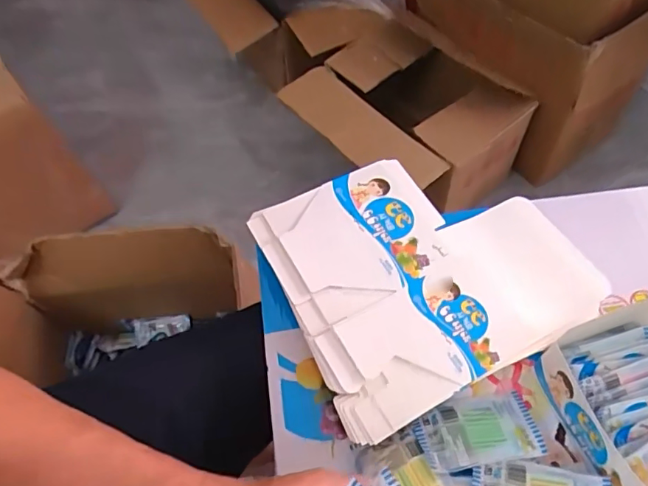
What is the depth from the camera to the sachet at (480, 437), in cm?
43.5
